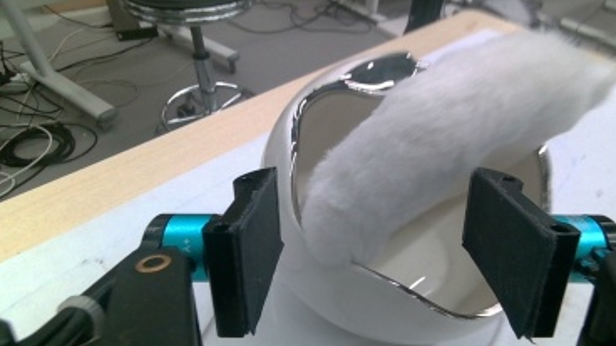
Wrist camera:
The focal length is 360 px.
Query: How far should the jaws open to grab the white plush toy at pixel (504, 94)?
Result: The white plush toy at pixel (504, 94): about 29 mm.
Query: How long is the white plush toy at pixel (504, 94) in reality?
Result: Estimated 93 mm.
